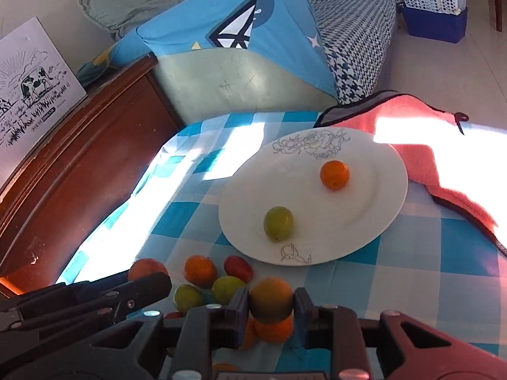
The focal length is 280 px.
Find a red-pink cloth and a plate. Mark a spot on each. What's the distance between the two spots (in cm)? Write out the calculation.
Red-pink cloth: at (426, 150), depth ≈ 25.4 cm
Plate: at (372, 208), depth ≈ 24.9 cm
Gap across the image ≈ 9.2 cm
Depth gap = 25.4 − 24.9 = 0.5 cm
Straight-line distance = √(gap across the image² + depth gap²) = √(9.2² + 0.5²) = 9.2 cm
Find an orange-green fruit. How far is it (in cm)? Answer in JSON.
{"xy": [271, 304], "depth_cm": 13.1}
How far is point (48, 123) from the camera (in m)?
0.332
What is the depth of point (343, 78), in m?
0.444
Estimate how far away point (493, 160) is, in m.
0.236
